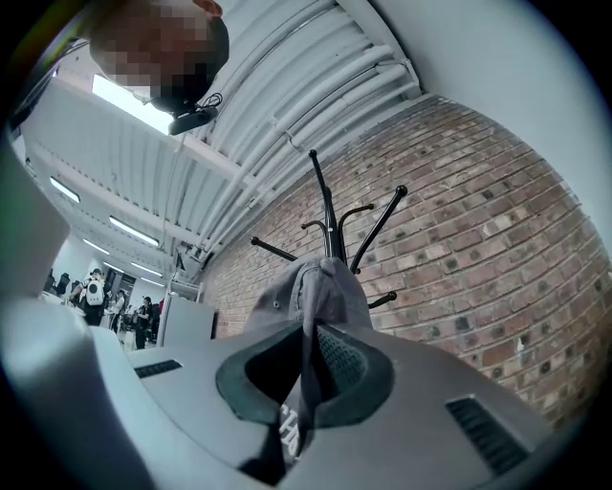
- distance from camera to the coat stand at [330, 214], in metres? Answer in JSON.
- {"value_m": 0.39}
- Which is nearest the camera out of the cap at [311, 288] and pixel [185, 218]? Answer in JSON.
- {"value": "cap at [311, 288]"}
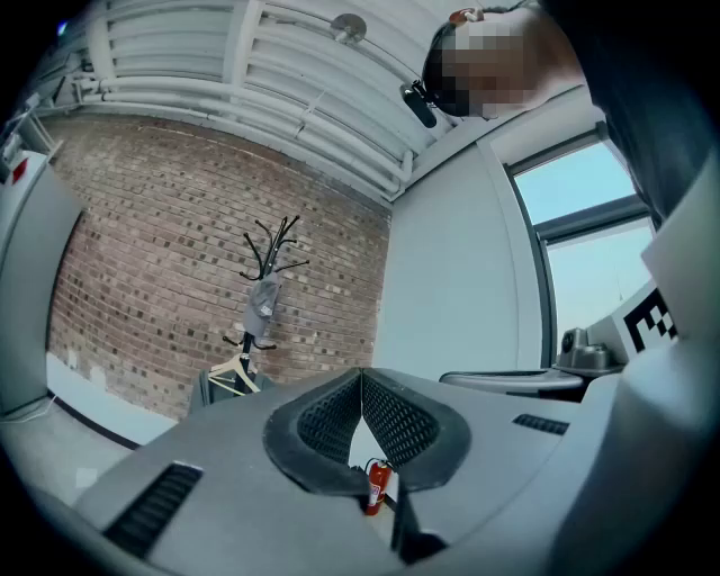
- distance from camera to the grey cap at [262, 305], in metres? Answer in JSON.
- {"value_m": 0.64}
- Which is nearest the camera out of pixel [449, 271] and pixel [432, 190]? Answer in JSON.
- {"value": "pixel [449, 271]"}
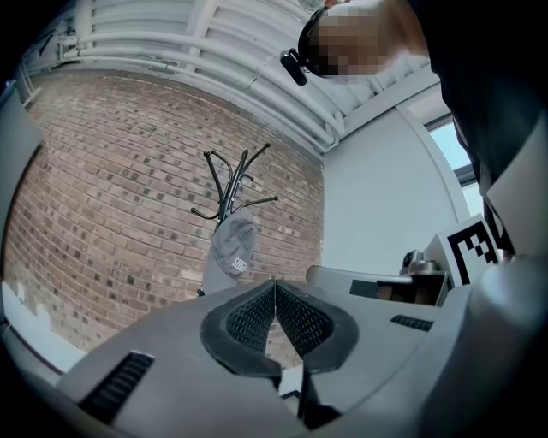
- distance from camera to the cap at [233, 245], in metres? Answer in JSON.
- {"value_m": 0.32}
- Which is nearest the camera out of pixel [267, 168] and pixel [211, 171]? Answer in JSON.
- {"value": "pixel [211, 171]"}
